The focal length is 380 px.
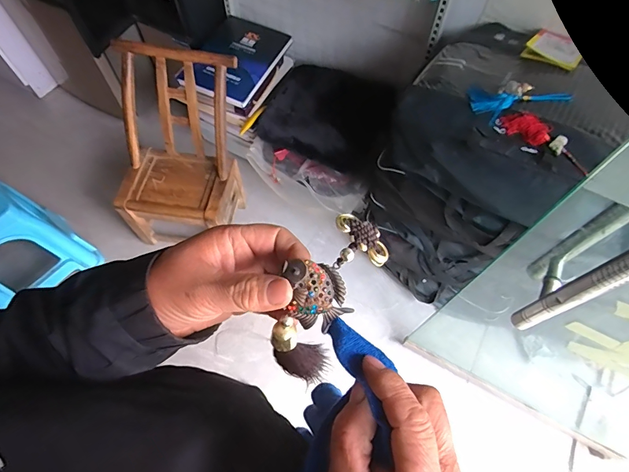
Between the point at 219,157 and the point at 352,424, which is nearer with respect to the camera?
the point at 352,424

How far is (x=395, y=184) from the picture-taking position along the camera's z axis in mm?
1304

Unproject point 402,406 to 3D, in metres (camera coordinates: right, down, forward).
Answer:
(0.051, 0.098, 0.219)

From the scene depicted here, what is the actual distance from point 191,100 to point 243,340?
941mm

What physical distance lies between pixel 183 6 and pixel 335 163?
3.112ft

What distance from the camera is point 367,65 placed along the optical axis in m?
1.668

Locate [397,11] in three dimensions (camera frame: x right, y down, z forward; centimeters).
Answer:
(29.7, -80.3, 136.7)

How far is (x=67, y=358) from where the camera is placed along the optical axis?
0.916 ft

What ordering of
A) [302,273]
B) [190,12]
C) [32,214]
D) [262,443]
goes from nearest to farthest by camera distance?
[302,273], [262,443], [32,214], [190,12]

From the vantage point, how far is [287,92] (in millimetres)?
1605

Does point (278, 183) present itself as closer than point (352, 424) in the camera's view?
No

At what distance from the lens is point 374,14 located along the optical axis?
144.4 centimetres

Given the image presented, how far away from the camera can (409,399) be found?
8.80 inches

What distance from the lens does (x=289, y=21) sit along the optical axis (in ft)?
5.549

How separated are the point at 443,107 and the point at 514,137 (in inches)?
7.91

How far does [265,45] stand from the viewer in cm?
166.3

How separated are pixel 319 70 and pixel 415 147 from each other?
83.9 cm

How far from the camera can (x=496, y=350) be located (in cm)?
158.9

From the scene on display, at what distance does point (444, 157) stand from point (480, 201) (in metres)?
0.169

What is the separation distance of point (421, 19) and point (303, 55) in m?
0.605

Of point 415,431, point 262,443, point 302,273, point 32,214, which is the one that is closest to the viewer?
point 415,431

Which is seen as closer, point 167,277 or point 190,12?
point 167,277

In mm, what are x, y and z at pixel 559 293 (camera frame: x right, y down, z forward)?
(405, 95, 630)
